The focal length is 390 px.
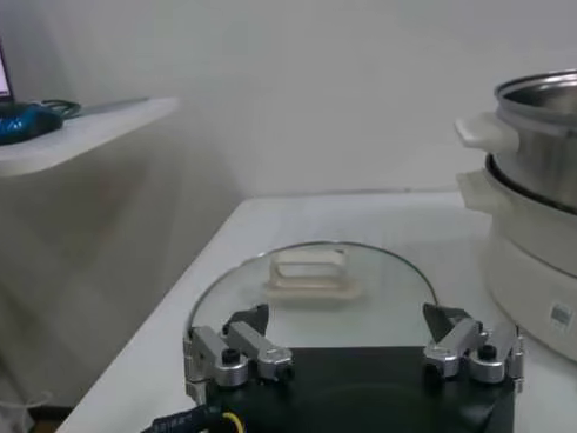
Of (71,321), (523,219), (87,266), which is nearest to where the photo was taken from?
(523,219)

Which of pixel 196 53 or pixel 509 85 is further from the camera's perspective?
pixel 196 53

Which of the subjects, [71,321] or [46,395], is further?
[46,395]

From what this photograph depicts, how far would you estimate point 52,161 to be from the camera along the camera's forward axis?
15.39 inches

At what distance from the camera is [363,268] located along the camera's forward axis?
493 mm

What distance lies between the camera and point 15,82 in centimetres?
79.4

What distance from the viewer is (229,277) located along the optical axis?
20.70 inches

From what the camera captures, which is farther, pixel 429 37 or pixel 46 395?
pixel 46 395

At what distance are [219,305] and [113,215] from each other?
0.52 m

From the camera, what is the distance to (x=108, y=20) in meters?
0.70

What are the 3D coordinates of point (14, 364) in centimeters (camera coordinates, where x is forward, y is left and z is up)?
(118.9, 78.8, -42.7)

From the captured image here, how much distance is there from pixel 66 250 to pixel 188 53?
1.842 feet

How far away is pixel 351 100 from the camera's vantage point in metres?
0.66

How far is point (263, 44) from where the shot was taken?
658mm

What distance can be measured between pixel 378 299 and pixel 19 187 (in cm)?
85.1

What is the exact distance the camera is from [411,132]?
2.167 ft

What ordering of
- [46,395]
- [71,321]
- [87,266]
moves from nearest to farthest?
[87,266], [71,321], [46,395]

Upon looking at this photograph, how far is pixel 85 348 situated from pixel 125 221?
1.478ft

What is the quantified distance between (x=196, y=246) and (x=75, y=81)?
389 mm

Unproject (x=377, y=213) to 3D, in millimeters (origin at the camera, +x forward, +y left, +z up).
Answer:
(638, -151, 5)

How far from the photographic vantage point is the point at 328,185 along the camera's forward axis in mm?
737

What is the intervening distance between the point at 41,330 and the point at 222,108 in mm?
829

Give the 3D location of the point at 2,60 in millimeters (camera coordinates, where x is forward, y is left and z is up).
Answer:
(680, 465, 255)
